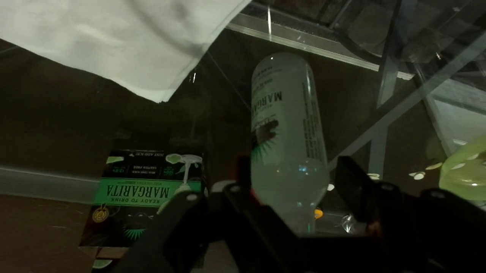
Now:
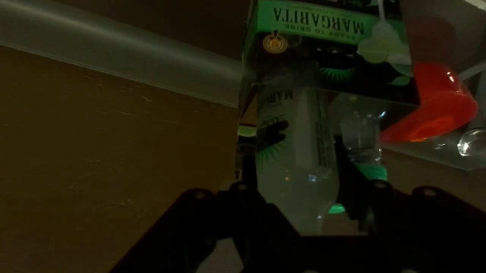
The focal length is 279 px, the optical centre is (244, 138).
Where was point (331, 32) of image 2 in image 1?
[143, 199]
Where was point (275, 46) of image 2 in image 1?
[100, 216]
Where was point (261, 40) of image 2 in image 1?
[92, 212]
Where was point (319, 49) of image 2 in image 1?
[129, 215]
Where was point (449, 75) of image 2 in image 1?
hidden
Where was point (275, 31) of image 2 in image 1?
[103, 204]
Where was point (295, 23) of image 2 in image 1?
[119, 196]
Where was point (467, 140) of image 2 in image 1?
[348, 223]
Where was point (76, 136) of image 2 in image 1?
[13, 254]
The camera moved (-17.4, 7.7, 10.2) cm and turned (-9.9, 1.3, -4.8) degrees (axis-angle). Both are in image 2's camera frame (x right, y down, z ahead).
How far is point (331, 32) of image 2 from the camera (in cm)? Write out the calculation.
Match in image 1: (143, 199)
Lens distortion: small
With the camera's turn undone = (143, 199) rotated by (9.9, -1.3, 4.8) degrees = (135, 141)
Shift in x = 135 - 331 = -196 px
Pixels from centre = 135 - 244 = -109 px
Depth = (focal length · move right - pixels from centre · move ahead) / shift = (279 · (-17.4) - (-109) · 10.2) / (-196) = (-4854.6 - (-1111.8)) / (-196) = -3742.8 / (-196) = 19.1 cm
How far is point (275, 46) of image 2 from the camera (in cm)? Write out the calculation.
Match in image 1: (100, 216)
Lens distortion: small
With the camera's turn undone = (100, 216) rotated by (9.9, -1.3, 4.8) degrees = (92, 154)
Shift in x = 92 - 275 = -183 px
Pixels from centre = 92 - 244 = -152 px
Depth = (focal length · move right - pixels from centre · move ahead) / shift = (279 · (-17.4) - (-152) · 10.2) / (-183) = (-4854.6 - (-1550.4)) / (-183) = -3304.2 / (-183) = 18.1 cm
